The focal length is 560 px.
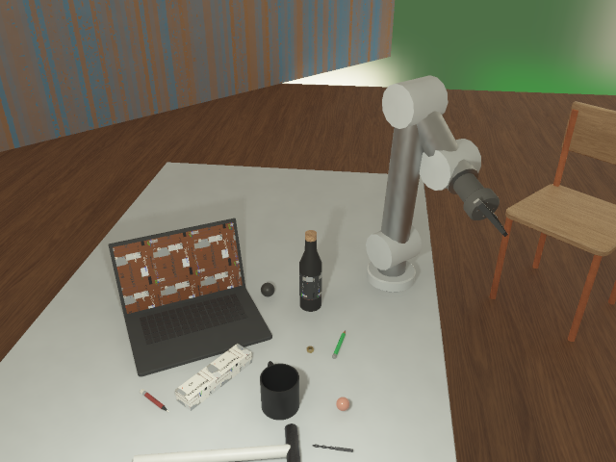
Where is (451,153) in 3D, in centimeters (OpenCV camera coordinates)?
(35.0, -18.8, 135.6)

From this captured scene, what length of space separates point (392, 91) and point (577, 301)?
5.790 feet

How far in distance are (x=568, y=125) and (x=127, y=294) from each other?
198.2 cm

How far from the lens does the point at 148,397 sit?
123.9 centimetres

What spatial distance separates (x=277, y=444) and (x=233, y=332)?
13.84 inches

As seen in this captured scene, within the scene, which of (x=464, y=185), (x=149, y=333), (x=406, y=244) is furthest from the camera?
(x=406, y=244)

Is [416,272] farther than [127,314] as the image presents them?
Yes

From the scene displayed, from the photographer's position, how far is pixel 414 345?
55.05 inches

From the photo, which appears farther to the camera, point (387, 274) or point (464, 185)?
point (387, 274)

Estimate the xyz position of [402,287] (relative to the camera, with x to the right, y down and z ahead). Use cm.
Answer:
(26.8, 15.9, 157.7)

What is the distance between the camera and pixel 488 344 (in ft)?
7.664

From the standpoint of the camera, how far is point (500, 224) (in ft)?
4.126

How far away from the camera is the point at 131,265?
4.727ft

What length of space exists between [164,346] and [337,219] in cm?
79.4

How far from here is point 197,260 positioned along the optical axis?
1.507m

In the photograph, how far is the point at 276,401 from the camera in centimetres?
116.8

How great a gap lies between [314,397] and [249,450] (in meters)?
0.206

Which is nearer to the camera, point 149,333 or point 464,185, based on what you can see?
point 464,185

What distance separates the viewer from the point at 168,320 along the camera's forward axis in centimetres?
145.6

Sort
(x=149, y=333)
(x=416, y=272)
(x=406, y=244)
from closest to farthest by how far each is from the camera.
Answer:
(x=149, y=333) → (x=406, y=244) → (x=416, y=272)

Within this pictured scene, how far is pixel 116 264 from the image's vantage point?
4.678 ft

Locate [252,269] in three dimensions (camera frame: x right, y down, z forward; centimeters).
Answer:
(-16.7, 11.7, 167.7)

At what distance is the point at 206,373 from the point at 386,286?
1.878 ft
